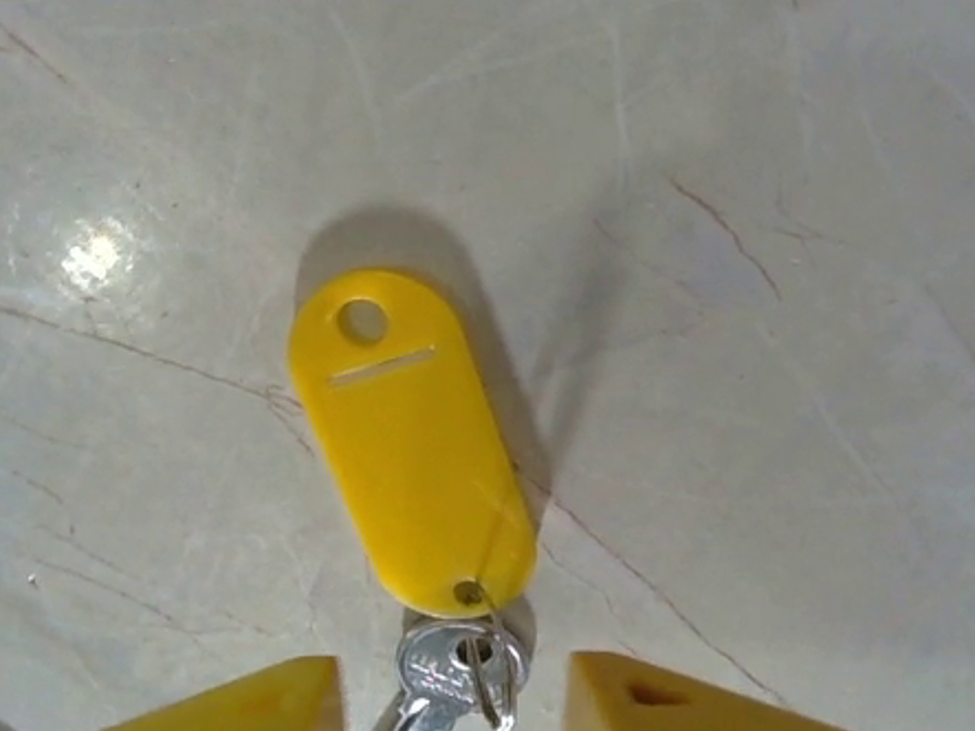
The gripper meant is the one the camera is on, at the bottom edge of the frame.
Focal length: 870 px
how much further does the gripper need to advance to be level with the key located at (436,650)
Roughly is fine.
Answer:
24 mm
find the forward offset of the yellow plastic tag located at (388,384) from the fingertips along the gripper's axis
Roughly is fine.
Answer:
25 mm
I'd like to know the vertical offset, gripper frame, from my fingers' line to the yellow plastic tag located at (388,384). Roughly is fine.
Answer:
26 mm up
